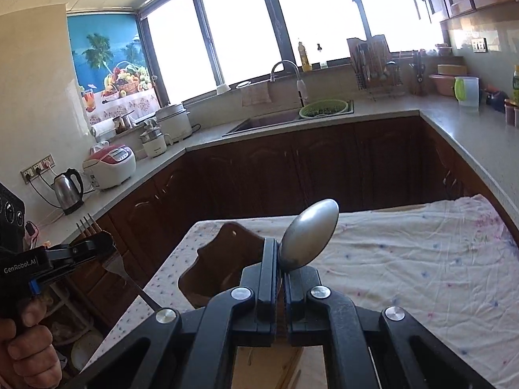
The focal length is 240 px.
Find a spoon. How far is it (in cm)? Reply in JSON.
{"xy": [310, 235], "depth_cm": 10.3}
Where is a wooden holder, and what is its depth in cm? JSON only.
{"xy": [223, 262], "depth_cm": 31.5}
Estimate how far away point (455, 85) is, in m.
0.788
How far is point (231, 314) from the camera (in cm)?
7.0
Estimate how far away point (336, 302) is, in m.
0.075
